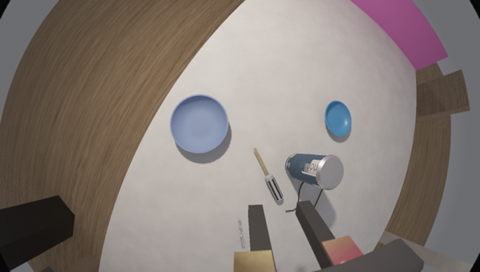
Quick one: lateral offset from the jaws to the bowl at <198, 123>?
Left 12.0cm.
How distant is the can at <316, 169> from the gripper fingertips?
Approximately 10.2cm.
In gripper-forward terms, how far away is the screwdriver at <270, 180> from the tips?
Approximately 16.7cm.
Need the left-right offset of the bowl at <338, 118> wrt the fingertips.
Right 20.6cm.
